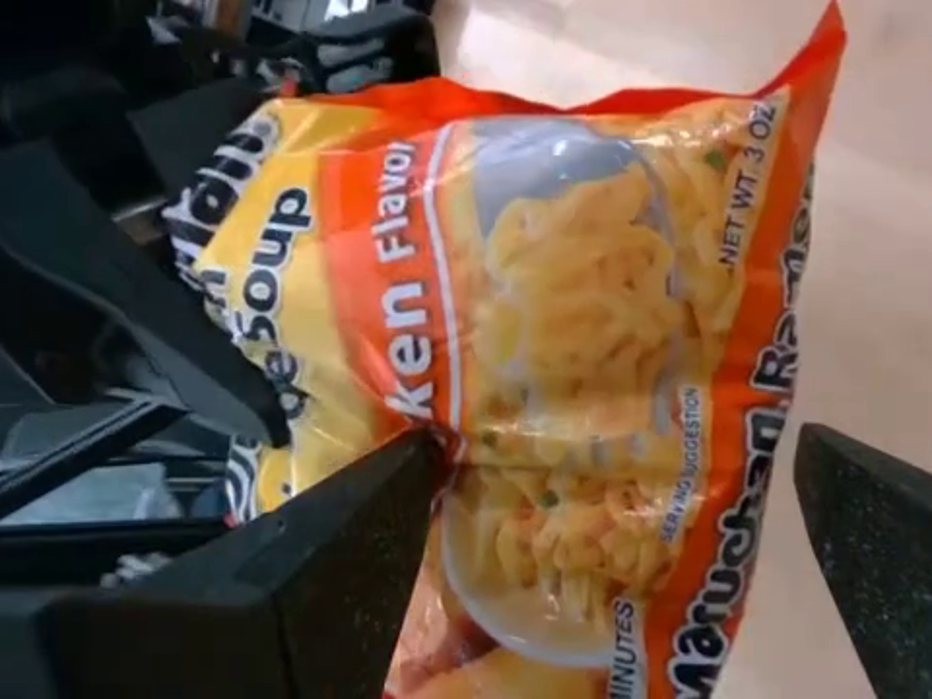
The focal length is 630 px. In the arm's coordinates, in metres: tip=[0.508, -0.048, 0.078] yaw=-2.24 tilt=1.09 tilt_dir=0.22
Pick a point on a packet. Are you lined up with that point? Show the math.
Packet: at (595, 369)
Going straight down, the gripper lands at: (616, 459)
Offset right in the image ≈ 0.011 m (as if seen from straight overhead; perspective puts the point's pixel left of the landing spot)
Offset up in the image ≈ 0.012 m
Image right, in the arm's axes = (cos(yaw), sin(yaw)) = (cos(-2.24), sin(-2.24)) = (-0.620, -0.784)
Image up, in the arm's axes = (-sin(yaw), cos(yaw)) = (0.784, -0.620)
Move = offset right × image right + offset up × image up = 0.011 × (-0.620, -0.784) + 0.012 × (0.784, -0.620) = (0.003, -0.016) m
New position = tip + move = (0.508, -0.048) + (0.003, -0.016) = (0.511, -0.064) m
Length of the move = √(0.003² + (-0.016)²) = 0.016 m
Lined up (within 0.02 m)? 0.016 < 0.02, so yes
